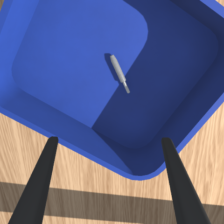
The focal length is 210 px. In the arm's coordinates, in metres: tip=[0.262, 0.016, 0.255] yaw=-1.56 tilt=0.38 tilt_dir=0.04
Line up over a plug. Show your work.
Plug: at (119, 72)
Spot straight below the gripper: (111, 77)
Error right in the image: about 0.010 m
Error up in the image: about 0.009 m
Image right, in the arm's axes = (cos(yaw), sin(yaw)) = (cos(-1.56), sin(-1.56)) = (0.011, -1.000)
Image up, in the arm's axes = (-sin(yaw), cos(yaw)) = (1.000, 0.011)
Move = error right * image right + error up * image up = 0.010 * (0.011, -1.000) + 0.009 * (1.000, 0.011) = (0.009, -0.010) m
Goal = tip + move = (0.262, 0.016) + (0.009, -0.010) = (0.271, 0.006) m
Distance to move = sqrt(0.009^2 + (-0.010)^2) = 0.013 m
Lined up already (within 0.02 m)? 0.013 < 0.02, so yes
